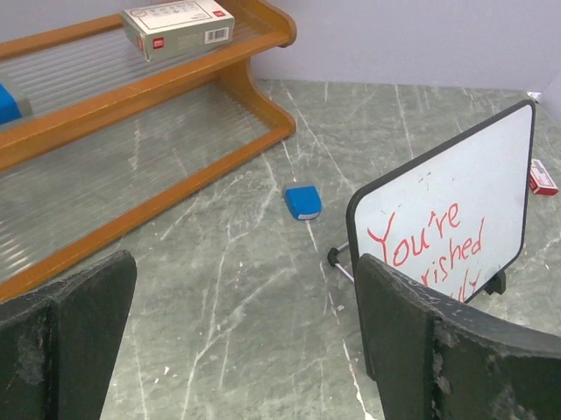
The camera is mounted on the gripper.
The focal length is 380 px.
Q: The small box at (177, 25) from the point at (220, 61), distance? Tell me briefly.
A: Roughly 5.9 centimeters in a straight line.
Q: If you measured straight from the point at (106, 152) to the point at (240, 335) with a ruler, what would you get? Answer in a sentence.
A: I get 31.5 centimeters.
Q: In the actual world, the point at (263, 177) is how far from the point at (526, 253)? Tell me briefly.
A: roughly 39.9 centimeters
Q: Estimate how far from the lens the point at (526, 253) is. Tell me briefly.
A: Approximately 56.5 centimeters.
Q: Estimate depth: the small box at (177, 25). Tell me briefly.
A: Estimated at 40.3 centimeters.
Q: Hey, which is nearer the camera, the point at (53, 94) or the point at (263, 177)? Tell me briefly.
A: Should be the point at (53, 94).
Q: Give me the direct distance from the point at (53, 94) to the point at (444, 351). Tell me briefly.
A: roughly 40.2 centimeters
